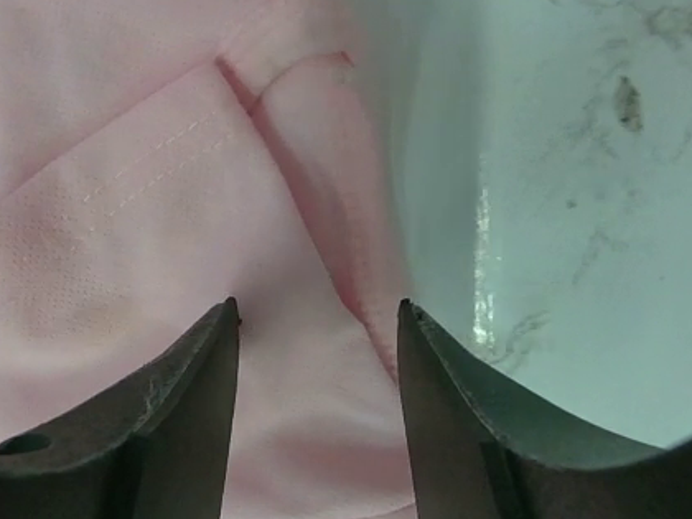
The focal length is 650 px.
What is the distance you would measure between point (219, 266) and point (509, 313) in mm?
73

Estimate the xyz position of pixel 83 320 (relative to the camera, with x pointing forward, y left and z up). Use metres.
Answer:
(0.162, 0.067, -0.015)

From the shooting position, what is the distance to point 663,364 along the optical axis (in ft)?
0.544

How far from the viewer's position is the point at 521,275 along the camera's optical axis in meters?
0.160

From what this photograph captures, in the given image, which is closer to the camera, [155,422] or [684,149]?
[155,422]

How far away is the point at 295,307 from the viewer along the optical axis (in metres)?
0.156

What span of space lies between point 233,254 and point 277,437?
0.162 feet

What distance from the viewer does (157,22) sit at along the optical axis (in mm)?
145

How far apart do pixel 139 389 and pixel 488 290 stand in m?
0.095

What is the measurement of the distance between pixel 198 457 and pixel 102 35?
0.102 m

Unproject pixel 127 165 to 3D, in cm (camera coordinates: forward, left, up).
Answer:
(15.1, 5.2, 2.2)

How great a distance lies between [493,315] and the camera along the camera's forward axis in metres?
0.164

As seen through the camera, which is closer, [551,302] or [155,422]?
[155,422]

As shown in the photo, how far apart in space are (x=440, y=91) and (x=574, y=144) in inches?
1.31

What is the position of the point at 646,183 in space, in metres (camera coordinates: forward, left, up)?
(0.151, -0.070, 0.018)

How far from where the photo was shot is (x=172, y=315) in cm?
16.1

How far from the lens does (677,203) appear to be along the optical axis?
0.500 feet

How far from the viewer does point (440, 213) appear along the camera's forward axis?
0.156 metres

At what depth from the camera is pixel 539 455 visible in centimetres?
6.6

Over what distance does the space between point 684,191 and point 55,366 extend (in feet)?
0.530

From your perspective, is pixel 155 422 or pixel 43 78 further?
pixel 43 78
